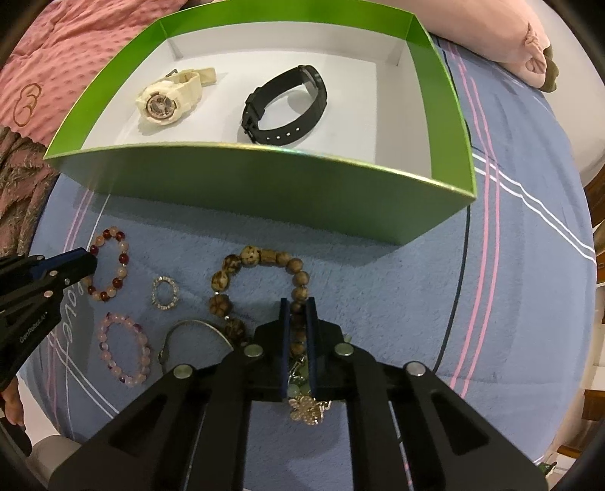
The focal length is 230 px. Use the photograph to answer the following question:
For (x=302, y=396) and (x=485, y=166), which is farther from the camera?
(x=485, y=166)

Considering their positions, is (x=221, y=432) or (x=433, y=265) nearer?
(x=221, y=432)

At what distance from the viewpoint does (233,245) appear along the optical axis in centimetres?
14.0

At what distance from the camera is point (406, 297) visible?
5.09 inches

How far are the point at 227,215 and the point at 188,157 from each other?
0.065 m

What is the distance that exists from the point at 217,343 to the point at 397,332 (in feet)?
0.356

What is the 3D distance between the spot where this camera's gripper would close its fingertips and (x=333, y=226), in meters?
0.052

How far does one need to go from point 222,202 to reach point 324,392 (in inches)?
4.33

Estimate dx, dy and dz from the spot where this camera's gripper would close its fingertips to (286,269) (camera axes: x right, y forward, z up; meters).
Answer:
(-0.008, 0.006, 0.023)

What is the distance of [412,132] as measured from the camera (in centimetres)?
13.4

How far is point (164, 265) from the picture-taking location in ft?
0.456

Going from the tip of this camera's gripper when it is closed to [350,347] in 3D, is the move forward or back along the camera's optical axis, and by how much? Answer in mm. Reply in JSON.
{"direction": "back", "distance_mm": 52}

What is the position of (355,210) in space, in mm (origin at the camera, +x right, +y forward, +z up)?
(26, 104, 16)

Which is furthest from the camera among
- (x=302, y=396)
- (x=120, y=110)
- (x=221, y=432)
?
(x=120, y=110)

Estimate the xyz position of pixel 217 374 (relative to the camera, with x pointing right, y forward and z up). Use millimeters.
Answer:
(-26, 63, -40)

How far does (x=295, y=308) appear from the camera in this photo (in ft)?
0.415

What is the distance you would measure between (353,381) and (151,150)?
11.5 centimetres

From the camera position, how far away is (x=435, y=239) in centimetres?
13.7

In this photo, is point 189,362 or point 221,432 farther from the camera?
point 189,362

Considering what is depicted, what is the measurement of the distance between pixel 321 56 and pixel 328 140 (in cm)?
12.4

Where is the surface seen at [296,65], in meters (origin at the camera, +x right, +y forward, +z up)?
(-0.002, 0.177, 0.177)

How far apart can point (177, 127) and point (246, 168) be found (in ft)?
0.451

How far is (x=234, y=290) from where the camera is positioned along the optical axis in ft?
0.440

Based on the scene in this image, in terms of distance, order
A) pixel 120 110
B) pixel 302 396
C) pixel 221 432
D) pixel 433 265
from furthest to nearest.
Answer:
1. pixel 120 110
2. pixel 433 265
3. pixel 302 396
4. pixel 221 432

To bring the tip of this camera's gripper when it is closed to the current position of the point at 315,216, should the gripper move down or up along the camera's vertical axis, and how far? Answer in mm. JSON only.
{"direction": "up", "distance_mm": 52}

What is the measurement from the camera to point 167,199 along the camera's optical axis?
0.462 ft

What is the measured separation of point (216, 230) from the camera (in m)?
0.143
